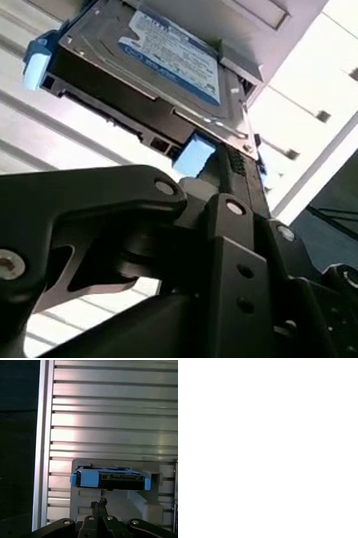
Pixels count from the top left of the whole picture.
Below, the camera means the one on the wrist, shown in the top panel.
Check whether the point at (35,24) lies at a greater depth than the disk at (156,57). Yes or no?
yes
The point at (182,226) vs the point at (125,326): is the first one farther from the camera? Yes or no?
yes
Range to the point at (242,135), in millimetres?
224 mm
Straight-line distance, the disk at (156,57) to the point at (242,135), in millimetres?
63 mm
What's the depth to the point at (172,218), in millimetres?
112 mm
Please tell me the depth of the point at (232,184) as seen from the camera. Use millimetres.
135 mm
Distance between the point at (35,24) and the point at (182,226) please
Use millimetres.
281 mm
